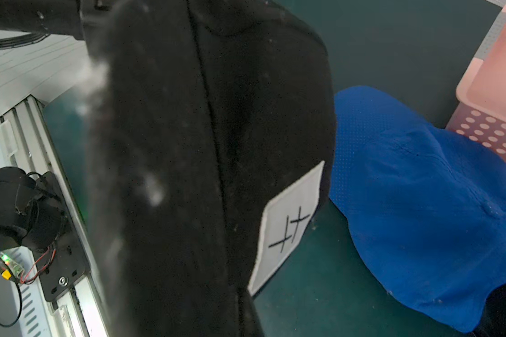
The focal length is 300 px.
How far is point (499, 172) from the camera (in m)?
0.321
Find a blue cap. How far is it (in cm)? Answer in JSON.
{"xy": [424, 192], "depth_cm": 31.8}
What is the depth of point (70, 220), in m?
0.497
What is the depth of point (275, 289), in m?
0.385
